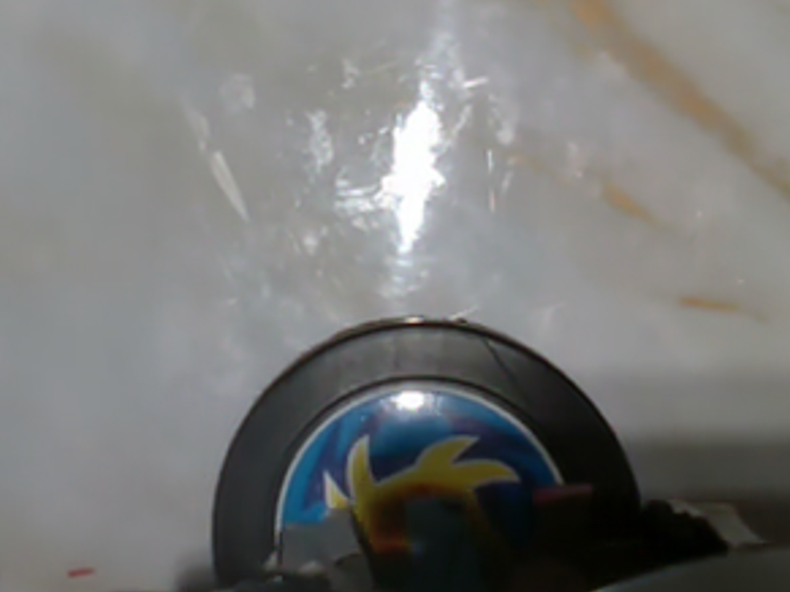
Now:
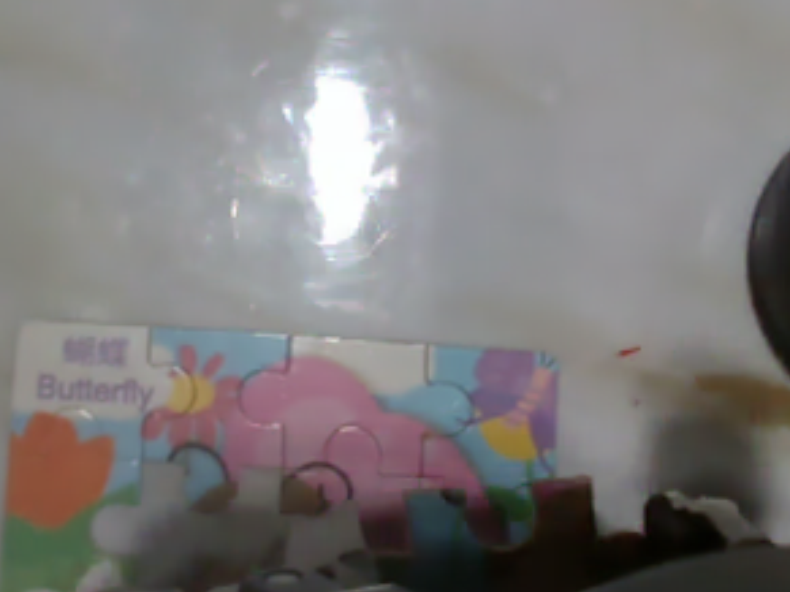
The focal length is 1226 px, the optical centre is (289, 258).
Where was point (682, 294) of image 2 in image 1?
[153, 515]
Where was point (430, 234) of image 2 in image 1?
out of view
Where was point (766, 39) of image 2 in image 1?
[298, 228]
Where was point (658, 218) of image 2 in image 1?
[139, 422]
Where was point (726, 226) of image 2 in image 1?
[216, 443]
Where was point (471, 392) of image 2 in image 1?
out of view
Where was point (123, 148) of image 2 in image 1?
out of view
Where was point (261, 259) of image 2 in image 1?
out of view
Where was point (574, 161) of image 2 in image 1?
[53, 343]
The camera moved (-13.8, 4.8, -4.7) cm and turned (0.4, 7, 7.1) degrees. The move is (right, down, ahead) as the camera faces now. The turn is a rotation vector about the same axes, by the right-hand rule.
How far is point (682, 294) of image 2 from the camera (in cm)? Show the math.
In image 1: (153, 515)
Lens distortion: small
Without the rotation = (153, 515) rotated by (-0.4, -7, -7.1) degrees = (33, 554)
Shift in x = 33 − 682 = -649 px
Pixels from centre = 33 − 289 = -256 px
Depth = (focal length × move right − pixels from centre × move ahead) / shift = (1226 × (-13.8) − (-256) × (-4.7)) / (-649) = (-16918.8 − 1203.2) / (-649) = -18122 / (-649) = 27.9 cm
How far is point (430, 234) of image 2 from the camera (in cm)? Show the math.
In image 1: out of view, so can't triangulate
Depth ≈ 27.8 cm
